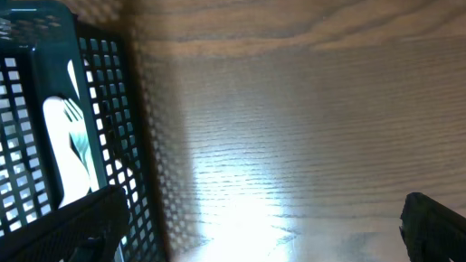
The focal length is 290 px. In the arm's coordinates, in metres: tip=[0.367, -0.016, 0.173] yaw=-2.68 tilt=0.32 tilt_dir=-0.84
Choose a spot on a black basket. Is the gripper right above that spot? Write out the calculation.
Black basket: pixel (33, 37)
Going straight down, the gripper lands at: (280, 118)
Gap right in the image ≈ -0.222 m
Gap up in the image ≈ 0.074 m
Image right, in the arm's axes = (cos(yaw), sin(yaw)) = (cos(-2.68), sin(-2.68)) = (-0.895, -0.445)
Image up, in the arm's axes = (-sin(yaw), cos(yaw)) = (0.445, -0.895)
Move = gap right · image right + gap up · image up = -0.222 · (-0.895, -0.445) + 0.074 · (0.445, -0.895) = (0.232, 0.033) m
Goal = tip + move = (0.367, -0.016) + (0.232, 0.033) = (0.599, 0.017) m
Length of the move = √(0.232² + 0.033²) = 0.234 m
Lined up (within 0.02 m)? 0.234 ≥ 0.02, so no
